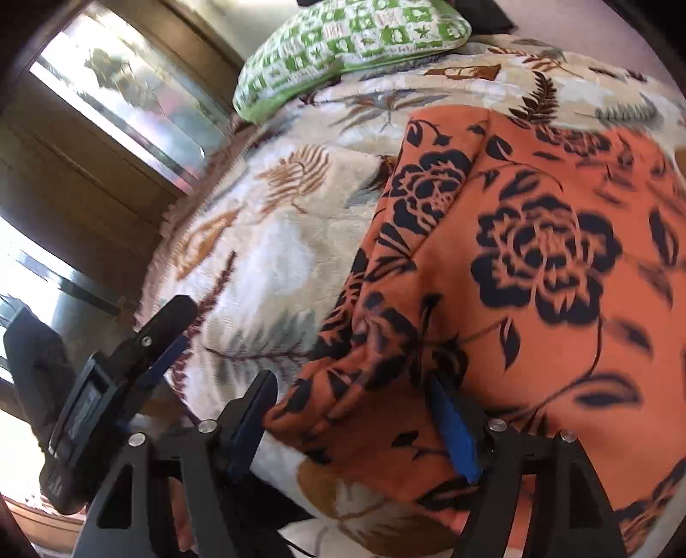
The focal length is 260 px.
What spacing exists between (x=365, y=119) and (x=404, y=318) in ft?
1.028

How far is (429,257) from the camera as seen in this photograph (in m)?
0.127

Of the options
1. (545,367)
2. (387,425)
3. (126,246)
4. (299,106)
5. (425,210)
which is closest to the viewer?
(545,367)

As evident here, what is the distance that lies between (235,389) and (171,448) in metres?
0.166

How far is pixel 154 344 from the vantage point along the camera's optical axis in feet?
0.356

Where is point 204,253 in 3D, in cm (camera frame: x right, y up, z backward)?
(-20.6, 7.2, -33.6)

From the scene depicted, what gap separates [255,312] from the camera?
230 mm

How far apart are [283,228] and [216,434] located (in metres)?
0.207

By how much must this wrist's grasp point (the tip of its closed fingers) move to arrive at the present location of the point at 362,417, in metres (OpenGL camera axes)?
(0.005, -0.014, 0.021)

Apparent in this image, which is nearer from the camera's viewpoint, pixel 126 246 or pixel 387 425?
pixel 387 425

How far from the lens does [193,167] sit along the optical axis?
0.760 m

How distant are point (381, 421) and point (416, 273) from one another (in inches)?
2.78

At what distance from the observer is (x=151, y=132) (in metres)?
0.570

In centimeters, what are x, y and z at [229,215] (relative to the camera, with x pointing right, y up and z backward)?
(-17.6, 13.0, -35.0)

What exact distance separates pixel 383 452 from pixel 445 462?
28mm

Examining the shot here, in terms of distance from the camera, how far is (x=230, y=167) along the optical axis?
45.1 cm

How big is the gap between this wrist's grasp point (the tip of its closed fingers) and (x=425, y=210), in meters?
0.097

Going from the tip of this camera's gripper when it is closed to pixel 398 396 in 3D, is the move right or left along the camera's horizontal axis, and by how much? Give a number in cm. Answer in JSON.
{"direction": "right", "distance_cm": 2.1}

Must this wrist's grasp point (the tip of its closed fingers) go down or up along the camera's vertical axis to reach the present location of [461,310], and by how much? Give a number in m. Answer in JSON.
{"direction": "up", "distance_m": 0.033}

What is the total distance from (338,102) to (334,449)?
1.565 feet

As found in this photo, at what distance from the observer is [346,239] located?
0.708 ft

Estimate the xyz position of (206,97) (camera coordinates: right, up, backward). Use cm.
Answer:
(-54.2, 78.4, -66.8)

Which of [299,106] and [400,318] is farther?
[299,106]

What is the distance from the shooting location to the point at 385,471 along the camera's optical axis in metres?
0.099

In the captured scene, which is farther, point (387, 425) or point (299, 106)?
point (299, 106)

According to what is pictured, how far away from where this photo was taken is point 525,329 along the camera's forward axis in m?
0.094

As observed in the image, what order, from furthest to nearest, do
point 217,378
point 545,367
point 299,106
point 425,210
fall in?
1. point 299,106
2. point 217,378
3. point 425,210
4. point 545,367
